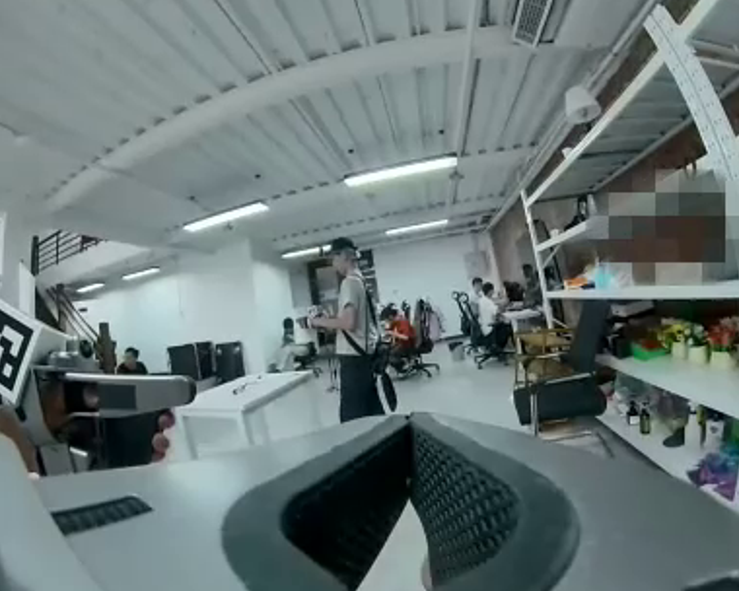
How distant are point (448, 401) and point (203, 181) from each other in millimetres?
3902

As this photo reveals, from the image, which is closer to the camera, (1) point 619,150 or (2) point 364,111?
(1) point 619,150

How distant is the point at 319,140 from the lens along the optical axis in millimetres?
2851

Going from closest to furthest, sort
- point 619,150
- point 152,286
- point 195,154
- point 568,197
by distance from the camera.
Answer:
point 619,150 < point 568,197 < point 195,154 < point 152,286

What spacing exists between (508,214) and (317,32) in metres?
4.611

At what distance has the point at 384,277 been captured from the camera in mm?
5800

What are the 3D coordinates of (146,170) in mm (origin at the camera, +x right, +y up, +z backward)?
(-2488, 1301, -2716)

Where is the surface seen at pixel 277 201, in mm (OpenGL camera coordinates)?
(-1366, 1348, -4112)

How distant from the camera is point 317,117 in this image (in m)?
2.473

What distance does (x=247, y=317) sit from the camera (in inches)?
213.27

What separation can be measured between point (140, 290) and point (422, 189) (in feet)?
20.489

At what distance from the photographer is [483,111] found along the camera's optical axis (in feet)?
8.411

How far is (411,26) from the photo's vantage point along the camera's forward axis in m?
1.508

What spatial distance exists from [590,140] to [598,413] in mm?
1526

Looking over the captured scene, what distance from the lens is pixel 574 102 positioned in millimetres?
1277

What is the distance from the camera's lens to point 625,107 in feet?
2.798

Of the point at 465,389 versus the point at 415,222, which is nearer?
the point at 465,389

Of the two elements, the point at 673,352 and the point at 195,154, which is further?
the point at 195,154

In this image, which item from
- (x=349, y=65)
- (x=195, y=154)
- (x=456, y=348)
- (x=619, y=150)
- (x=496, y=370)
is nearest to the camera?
(x=619, y=150)

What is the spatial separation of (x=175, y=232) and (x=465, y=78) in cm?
502.5

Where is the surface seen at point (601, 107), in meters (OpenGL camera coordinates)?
(1.889, 1.537, -1.680)

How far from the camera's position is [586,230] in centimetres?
150.5

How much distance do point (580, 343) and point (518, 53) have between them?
2.047m
